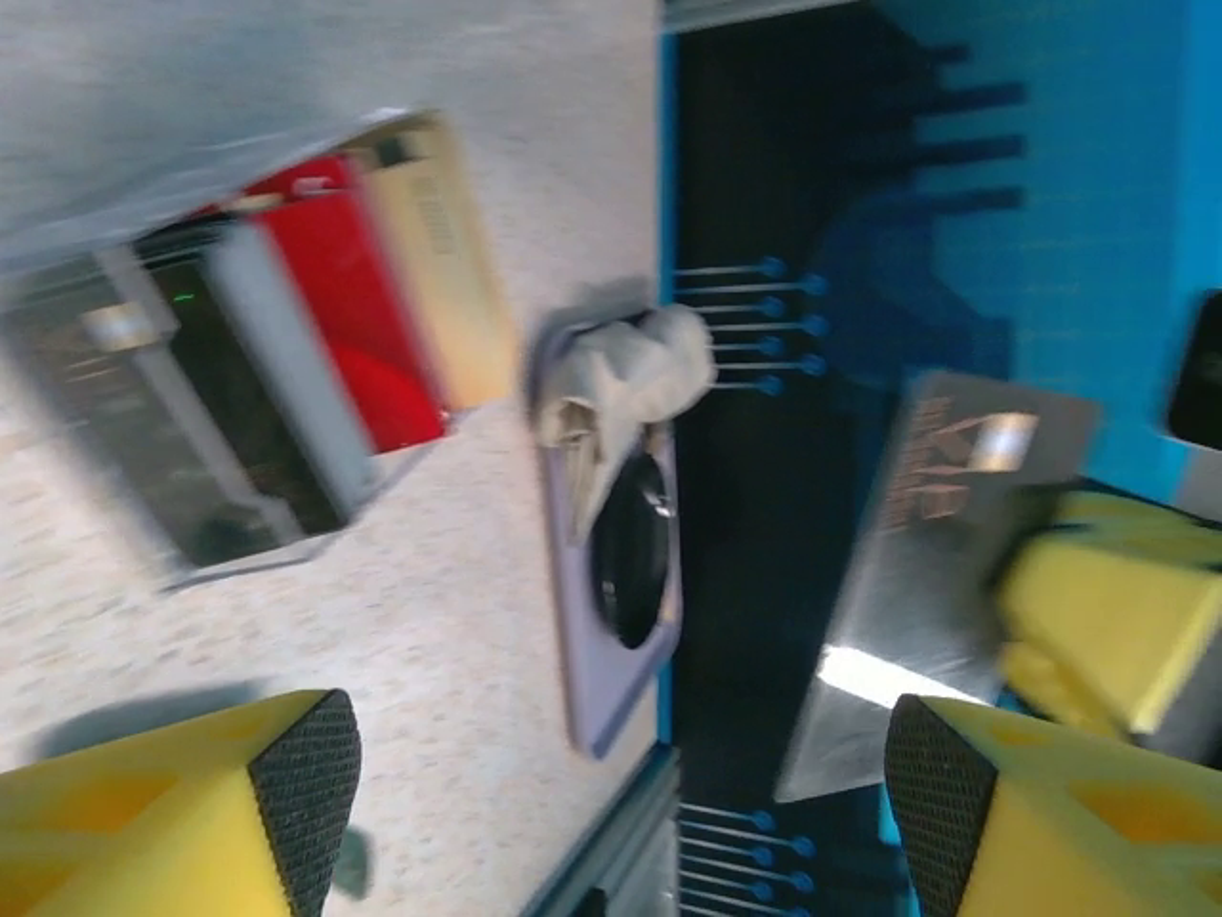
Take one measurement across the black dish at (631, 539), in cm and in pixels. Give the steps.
Actual size ≈ 14.3 cm
Opposite edges: (626, 646), (633, 455)
Size in the image = √((633 - 626)² + (646 - 455)²) = 191 px
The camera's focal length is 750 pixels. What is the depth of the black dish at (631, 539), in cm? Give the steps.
Distance from the camera = focal length × actual size / size in the image = 750 × 14.3 / 191 = 56.2 cm
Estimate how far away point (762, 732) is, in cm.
72.6
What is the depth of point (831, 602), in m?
0.69
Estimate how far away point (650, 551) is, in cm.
60.6
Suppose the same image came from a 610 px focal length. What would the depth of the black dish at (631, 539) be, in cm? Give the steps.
Distance from the camera = focal length × actual size / size in the image = 610 × 14.3 / 191 = 45.7 cm
